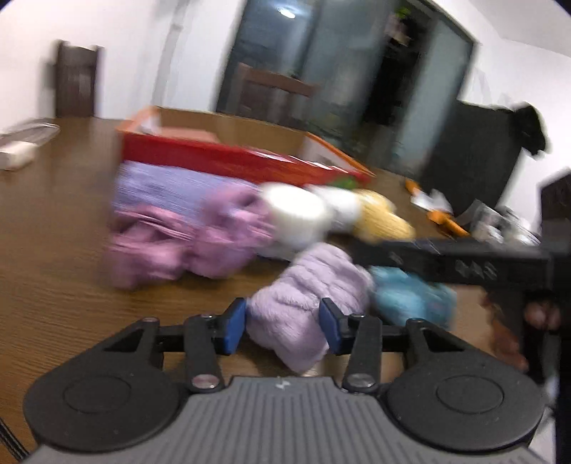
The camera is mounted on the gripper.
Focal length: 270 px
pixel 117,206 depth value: 20.4 cm
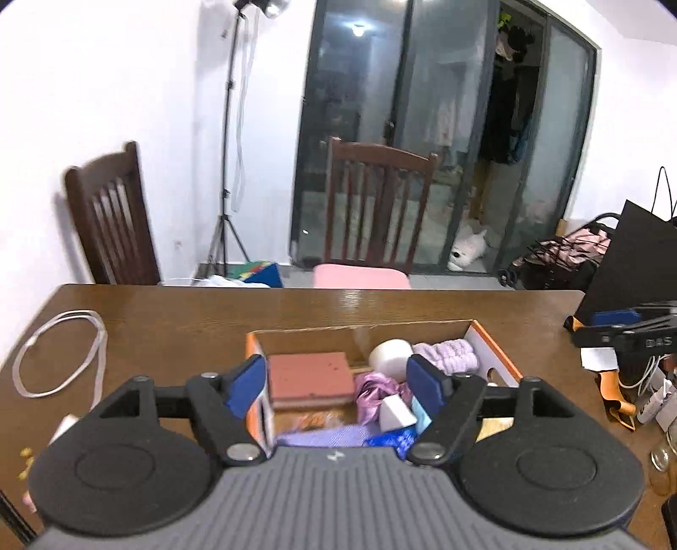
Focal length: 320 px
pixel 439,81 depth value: 163.9 cm
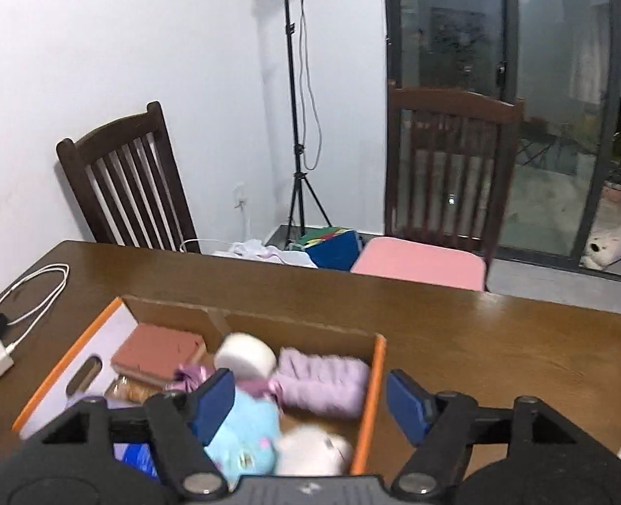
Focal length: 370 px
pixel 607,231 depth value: 171.4 cm
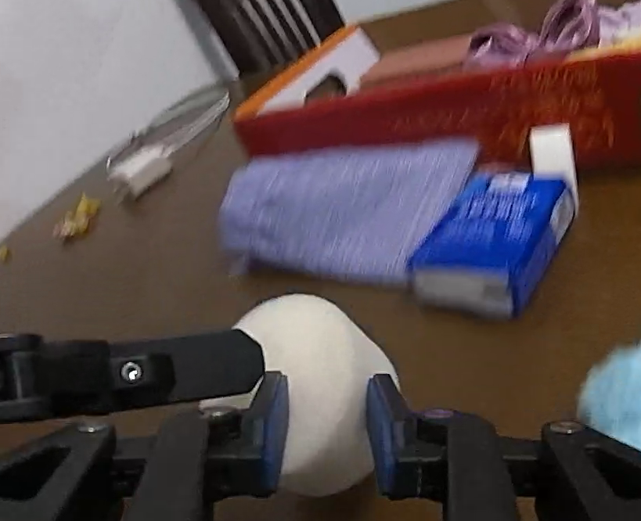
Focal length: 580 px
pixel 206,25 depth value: 99.1 cm
